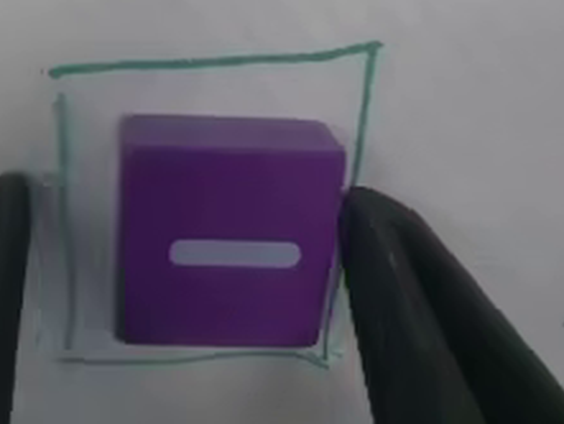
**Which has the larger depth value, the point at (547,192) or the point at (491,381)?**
point at (547,192)

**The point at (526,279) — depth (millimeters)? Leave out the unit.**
142

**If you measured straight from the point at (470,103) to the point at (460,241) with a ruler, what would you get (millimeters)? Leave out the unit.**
22

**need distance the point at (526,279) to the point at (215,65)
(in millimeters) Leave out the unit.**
62

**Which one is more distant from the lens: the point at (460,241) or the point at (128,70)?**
point at (460,241)

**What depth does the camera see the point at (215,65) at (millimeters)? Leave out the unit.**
117

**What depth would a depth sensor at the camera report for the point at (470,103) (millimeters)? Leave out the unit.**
128

